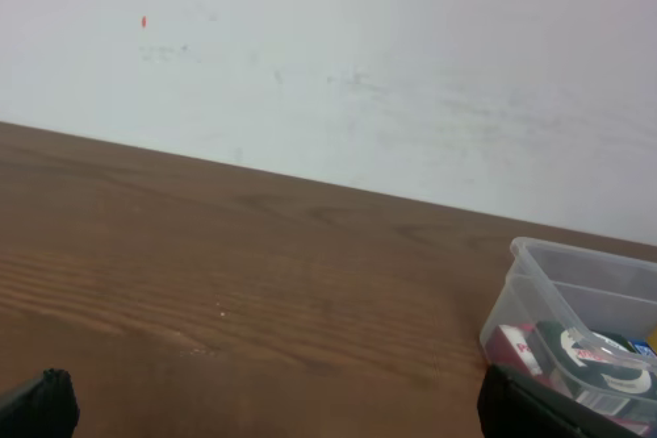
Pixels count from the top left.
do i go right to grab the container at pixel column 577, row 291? yes
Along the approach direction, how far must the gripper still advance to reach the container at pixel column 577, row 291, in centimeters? Around 23 cm to go.
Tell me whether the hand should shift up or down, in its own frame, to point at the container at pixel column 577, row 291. Shift down.
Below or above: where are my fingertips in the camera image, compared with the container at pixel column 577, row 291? The fingertips appear below the container at pixel column 577, row 291 in the camera image.
